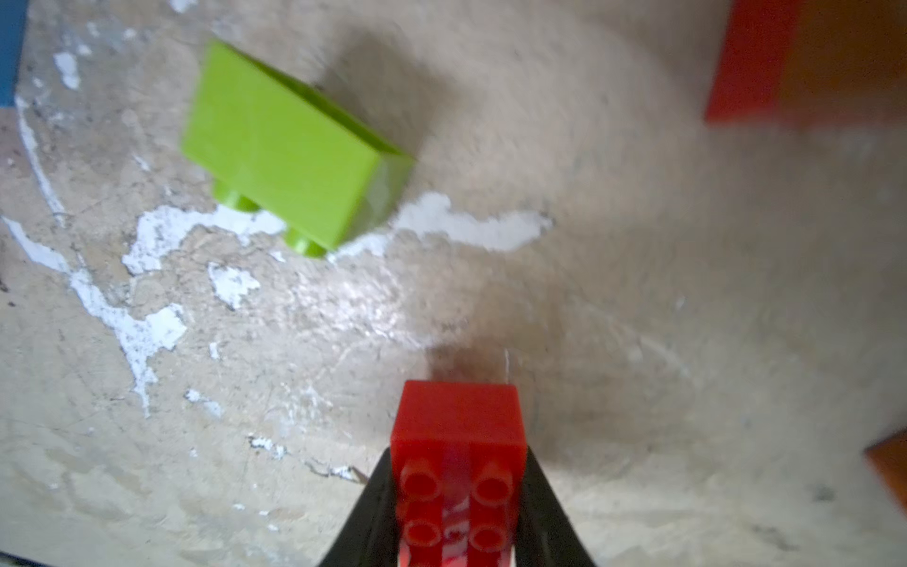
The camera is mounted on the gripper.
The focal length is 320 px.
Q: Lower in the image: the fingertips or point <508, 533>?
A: Point <508, 533>.
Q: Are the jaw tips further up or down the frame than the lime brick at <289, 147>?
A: Down.
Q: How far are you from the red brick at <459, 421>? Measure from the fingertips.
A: 0.026 metres.
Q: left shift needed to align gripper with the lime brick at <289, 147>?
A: Yes.
